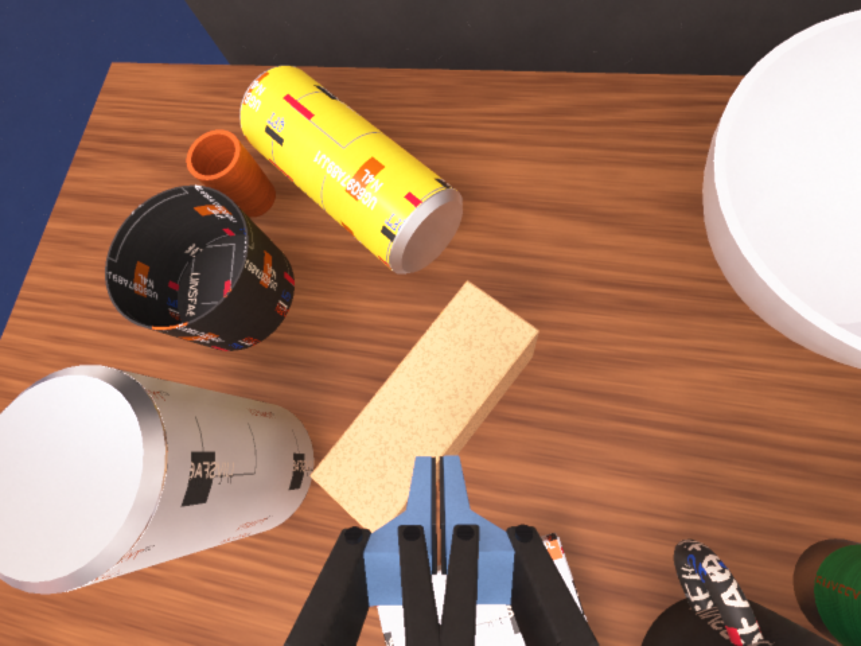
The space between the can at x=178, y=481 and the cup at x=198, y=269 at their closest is 32 mm.
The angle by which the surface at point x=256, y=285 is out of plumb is 2°.
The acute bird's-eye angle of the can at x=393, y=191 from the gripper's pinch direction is 45°.
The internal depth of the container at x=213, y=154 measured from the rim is 43 mm.
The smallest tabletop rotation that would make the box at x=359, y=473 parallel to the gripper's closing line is 50°.
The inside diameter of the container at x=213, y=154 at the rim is 26 mm.
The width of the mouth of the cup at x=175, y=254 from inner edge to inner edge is 74 mm.
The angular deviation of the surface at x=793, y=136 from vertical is 35°.
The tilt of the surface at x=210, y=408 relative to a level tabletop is 90°.
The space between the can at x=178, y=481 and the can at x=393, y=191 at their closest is 92 mm.
